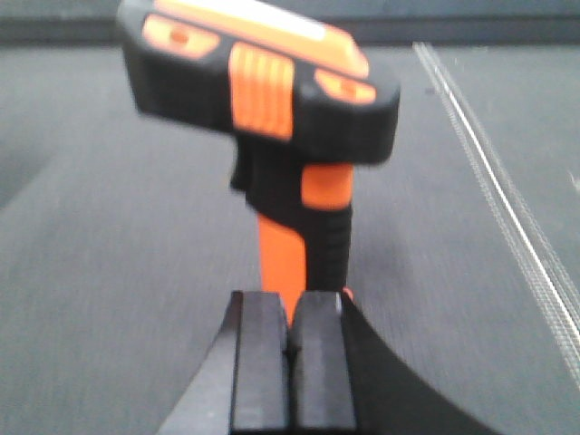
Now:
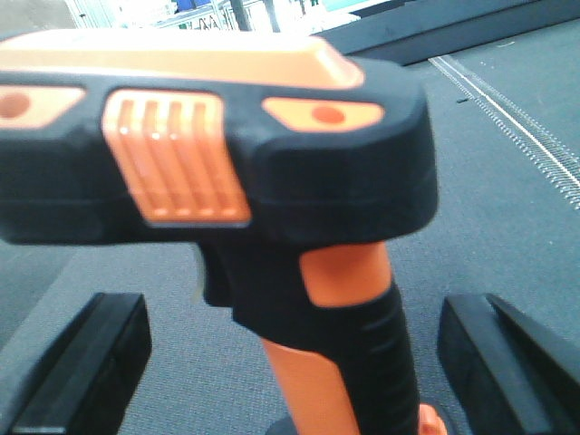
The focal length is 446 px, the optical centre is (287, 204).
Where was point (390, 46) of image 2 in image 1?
[384, 23]
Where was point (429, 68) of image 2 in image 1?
[411, 52]
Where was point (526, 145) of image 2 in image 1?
[466, 141]
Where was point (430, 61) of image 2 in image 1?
[414, 45]
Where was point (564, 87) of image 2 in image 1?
[511, 101]
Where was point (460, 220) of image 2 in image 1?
[401, 187]
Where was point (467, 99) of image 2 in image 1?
[434, 90]
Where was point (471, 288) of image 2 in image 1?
[395, 236]
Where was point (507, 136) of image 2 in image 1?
[455, 131]
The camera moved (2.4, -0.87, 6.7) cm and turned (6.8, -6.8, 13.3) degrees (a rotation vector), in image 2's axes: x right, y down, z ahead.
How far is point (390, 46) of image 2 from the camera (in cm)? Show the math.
In image 1: (384, 23)
Lens distortion: small
Without the rotation = (384, 23) rotated by (-6.8, 6.8, -13.3) degrees = (397, 55)
Shift in y = 55 - 46 = 9 px, too small to triangulate
Depth by eye ~ 67.0 cm
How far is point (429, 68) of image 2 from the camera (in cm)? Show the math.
In image 1: (411, 52)
Lens distortion: small
Without the rotation = (411, 52) rotated by (-6.8, 6.8, -13.3) degrees = (431, 74)
Shift in y = 74 - 68 = 6 px, too small to triangulate
Depth by eye ~ 62.7 cm
